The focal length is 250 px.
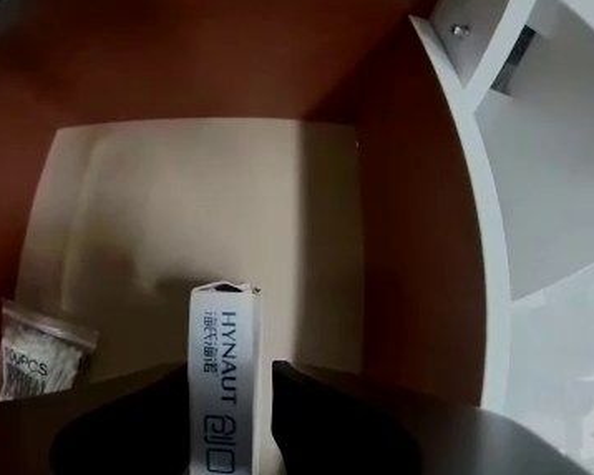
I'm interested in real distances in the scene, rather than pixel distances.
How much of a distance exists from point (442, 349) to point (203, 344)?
0.302 ft

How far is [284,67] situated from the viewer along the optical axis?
0.133 m

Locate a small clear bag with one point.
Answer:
(42, 351)

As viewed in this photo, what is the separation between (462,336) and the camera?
84 mm

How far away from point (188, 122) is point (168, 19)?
0.078m

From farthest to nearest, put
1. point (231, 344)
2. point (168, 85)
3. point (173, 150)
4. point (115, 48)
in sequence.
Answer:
point (173, 150)
point (168, 85)
point (115, 48)
point (231, 344)

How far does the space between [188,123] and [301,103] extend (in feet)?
0.271

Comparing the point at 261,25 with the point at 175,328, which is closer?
the point at 261,25

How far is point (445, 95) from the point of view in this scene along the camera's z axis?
0.290 ft

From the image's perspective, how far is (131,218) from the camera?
145mm

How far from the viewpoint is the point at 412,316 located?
11.5cm

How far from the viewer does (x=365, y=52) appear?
125 mm

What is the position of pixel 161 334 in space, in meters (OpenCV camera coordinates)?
(-0.083, 0.062, 0.136)

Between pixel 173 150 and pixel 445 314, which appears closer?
pixel 445 314

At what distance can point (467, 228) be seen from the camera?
8.5 centimetres

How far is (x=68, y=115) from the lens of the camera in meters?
0.134

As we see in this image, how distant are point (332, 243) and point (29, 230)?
23.0 cm

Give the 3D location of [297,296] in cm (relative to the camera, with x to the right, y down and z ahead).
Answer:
(0.1, 3.6, 15.3)
